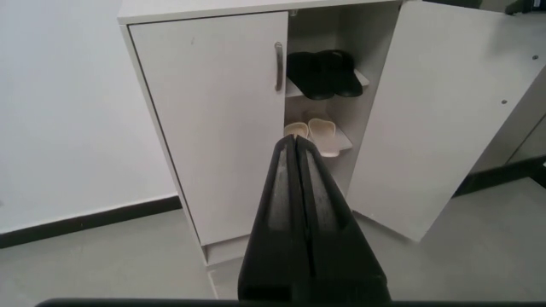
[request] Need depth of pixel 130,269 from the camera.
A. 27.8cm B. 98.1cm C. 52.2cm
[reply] B.
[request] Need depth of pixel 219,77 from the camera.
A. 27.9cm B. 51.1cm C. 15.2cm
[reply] B.
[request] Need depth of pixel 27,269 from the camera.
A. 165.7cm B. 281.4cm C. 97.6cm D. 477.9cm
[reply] C.
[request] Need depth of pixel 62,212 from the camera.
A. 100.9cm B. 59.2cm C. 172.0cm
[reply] A.
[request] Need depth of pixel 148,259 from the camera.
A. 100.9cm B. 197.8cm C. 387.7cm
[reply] A.
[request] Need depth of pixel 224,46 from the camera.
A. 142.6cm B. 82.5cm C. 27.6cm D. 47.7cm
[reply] D.
